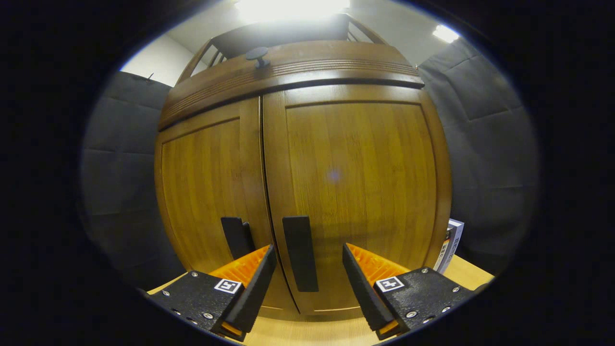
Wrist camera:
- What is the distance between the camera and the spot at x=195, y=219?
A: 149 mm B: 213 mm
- B
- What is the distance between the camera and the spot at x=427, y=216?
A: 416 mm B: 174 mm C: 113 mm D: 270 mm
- B
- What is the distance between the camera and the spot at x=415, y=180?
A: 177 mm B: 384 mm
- A
